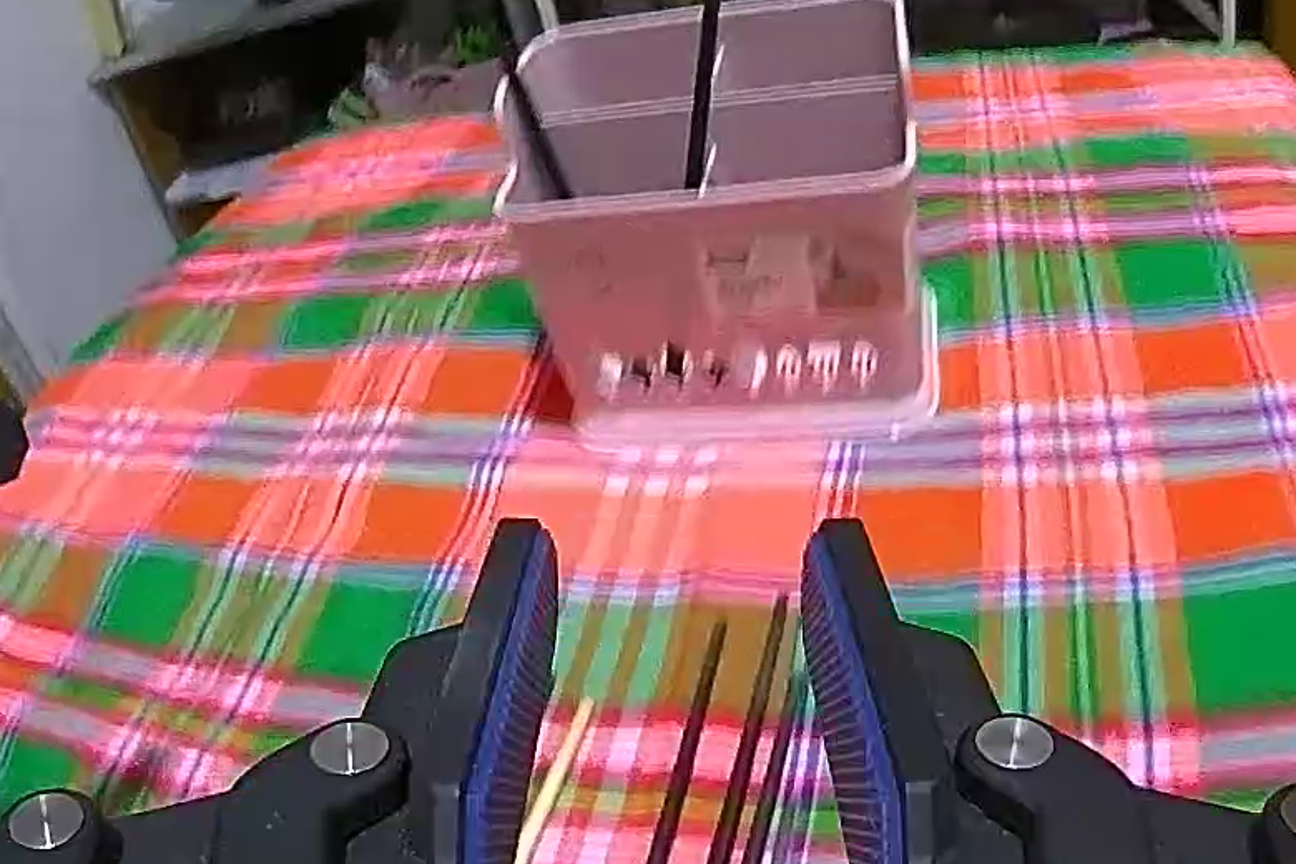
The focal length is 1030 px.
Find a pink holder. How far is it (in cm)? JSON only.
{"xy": [730, 246], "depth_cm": 34.8}
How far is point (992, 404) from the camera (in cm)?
38.0
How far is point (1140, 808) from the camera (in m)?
0.07
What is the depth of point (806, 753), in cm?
27.7
